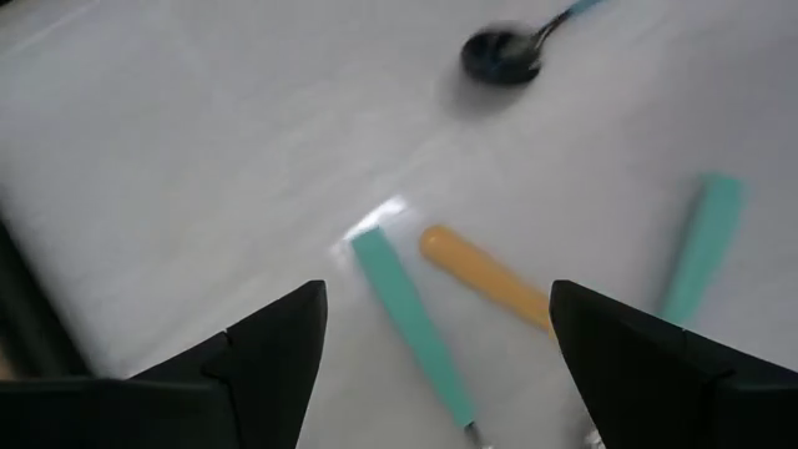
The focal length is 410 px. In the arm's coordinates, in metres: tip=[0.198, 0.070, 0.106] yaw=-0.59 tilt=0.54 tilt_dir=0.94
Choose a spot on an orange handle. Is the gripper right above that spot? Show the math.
Orange handle: pixel (453, 253)
Spot straight below the gripper: (418, 302)
Gap right in the picture: about 0.019 m
Gap up in the picture: about 0.026 m
Picture right, in the arm's axes = (cos(yaw), sin(yaw)) = (cos(-0.59), sin(-0.59)) = (0.831, -0.556)
Picture up, in the arm's axes = (-sin(yaw), cos(yaw)) = (0.556, 0.831)
Move = gap right * picture right + gap up * picture up = 0.019 * (0.831, -0.556) + 0.026 * (0.556, 0.831) = (0.030, 0.011) m
Target = tip + move = (0.198, 0.070) + (0.030, 0.011) = (0.228, 0.081) m
Distance to move = sqrt(0.030^2 + 0.011^2) = 0.032 m
Lined up (within 0.02 m)? 0.032 >= 0.02, so no
